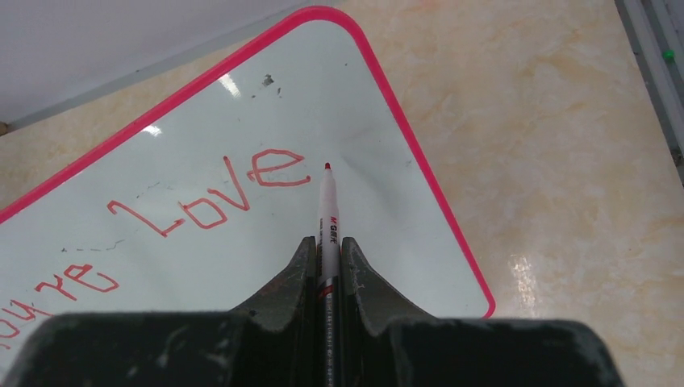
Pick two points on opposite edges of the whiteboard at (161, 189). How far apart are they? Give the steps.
Actual size ≈ 25.6 cm
Edge pixels: (7, 207), (425, 159)
Size in pixels = √((425 − 7)² + (207 − 159)²) = 421 px
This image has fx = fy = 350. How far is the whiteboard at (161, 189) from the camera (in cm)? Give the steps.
Distance from the camera = focal length × actual size ÷ size in pixels = 350 × 25.6 ÷ 421 = 21.3 cm
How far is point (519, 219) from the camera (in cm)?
34.0
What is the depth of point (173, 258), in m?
0.24
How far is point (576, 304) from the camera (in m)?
0.32
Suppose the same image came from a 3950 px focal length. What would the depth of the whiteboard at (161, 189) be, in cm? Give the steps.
Distance from the camera = focal length × actual size ÷ size in pixels = 3950 × 25.6 ÷ 421 = 240.2 cm
